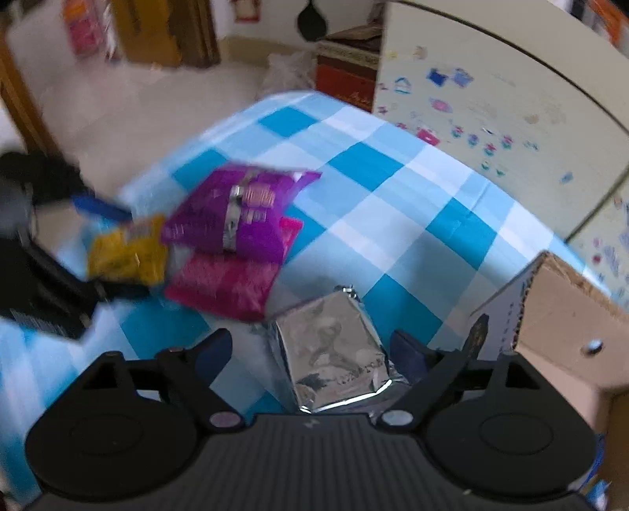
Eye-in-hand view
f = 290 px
Of the surface at 413,193 and the surface at 208,377, which sits deeper in the scene?
The surface at 413,193
Of the surface at 424,35 and the surface at 203,80, which sits deeper in the scene?
The surface at 203,80
Of the surface at 434,37 and the surface at 129,83, which sits deeper in the scene?
The surface at 129,83
I want to know how far the surface at 543,369 is from the camera.
152 millimeters
Checking: how far is the surface at 543,369 from the surface at 129,83?
1627 millimeters
